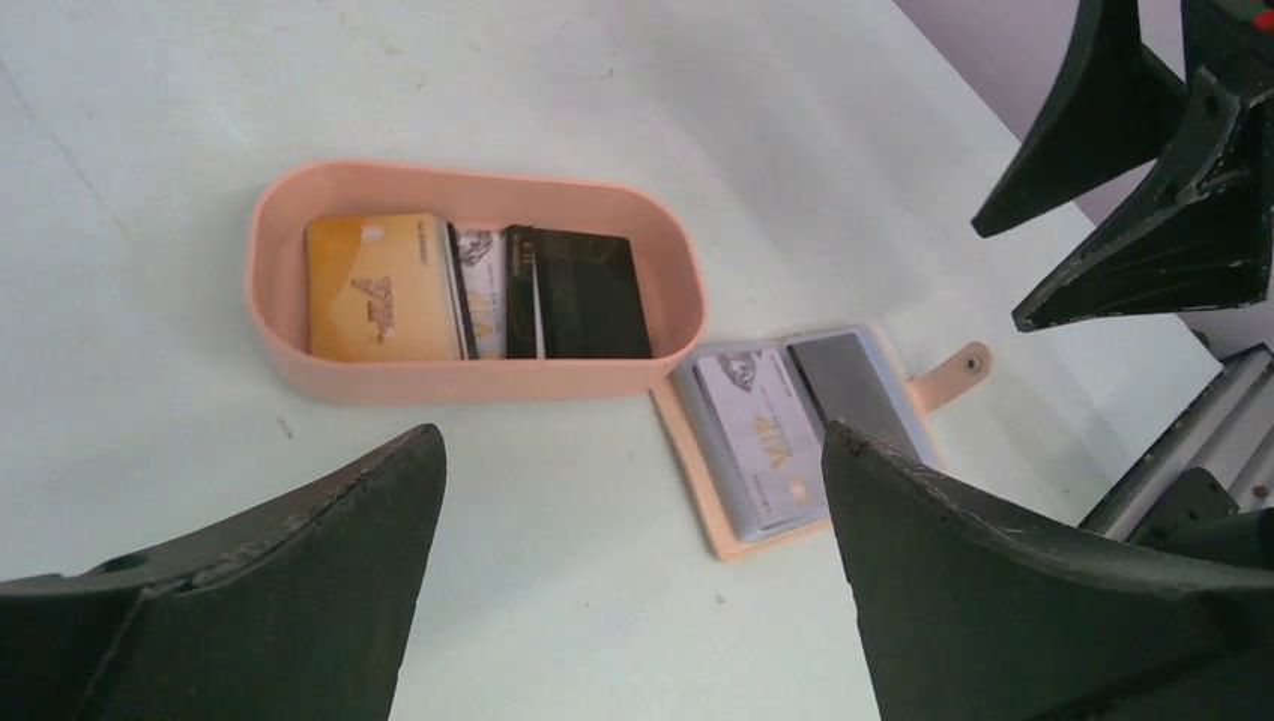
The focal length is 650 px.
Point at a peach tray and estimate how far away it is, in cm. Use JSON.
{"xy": [338, 187], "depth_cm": 28.3}
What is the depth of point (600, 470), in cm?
29.4
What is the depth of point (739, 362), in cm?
33.2
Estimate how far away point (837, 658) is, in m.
0.290
